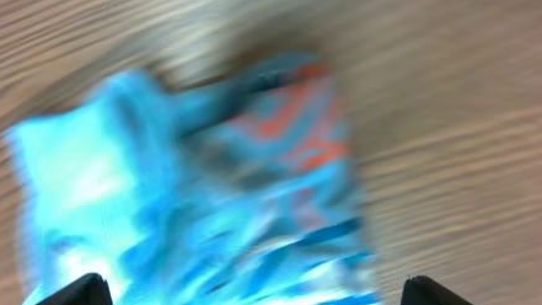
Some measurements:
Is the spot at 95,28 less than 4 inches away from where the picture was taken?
no
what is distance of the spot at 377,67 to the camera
~9.3 inches
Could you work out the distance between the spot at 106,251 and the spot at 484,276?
~10.0 inches
